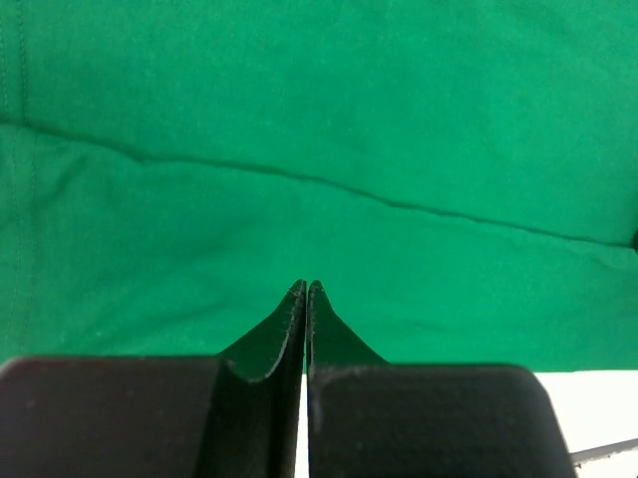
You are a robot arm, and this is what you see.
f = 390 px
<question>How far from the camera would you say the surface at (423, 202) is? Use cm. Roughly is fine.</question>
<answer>About 22cm</answer>
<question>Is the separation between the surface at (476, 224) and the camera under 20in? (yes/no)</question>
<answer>Yes</answer>
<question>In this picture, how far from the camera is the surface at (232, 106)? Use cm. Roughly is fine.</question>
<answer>About 17cm</answer>
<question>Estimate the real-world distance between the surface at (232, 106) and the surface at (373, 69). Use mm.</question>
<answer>About 67mm</answer>
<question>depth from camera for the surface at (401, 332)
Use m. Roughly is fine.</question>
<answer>About 0.25m</answer>
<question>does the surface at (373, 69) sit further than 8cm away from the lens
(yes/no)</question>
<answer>Yes</answer>
